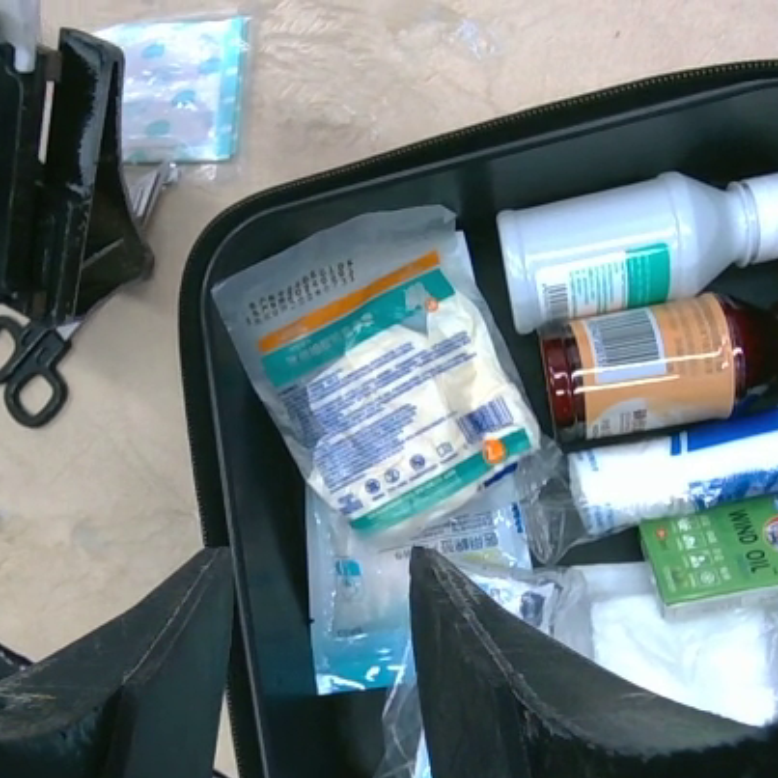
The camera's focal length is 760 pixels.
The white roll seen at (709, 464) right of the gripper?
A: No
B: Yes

B

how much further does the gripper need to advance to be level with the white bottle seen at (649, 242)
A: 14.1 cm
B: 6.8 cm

A

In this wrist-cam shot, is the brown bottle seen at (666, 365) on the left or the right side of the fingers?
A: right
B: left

A

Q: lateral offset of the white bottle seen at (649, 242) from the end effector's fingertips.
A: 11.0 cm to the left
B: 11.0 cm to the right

B

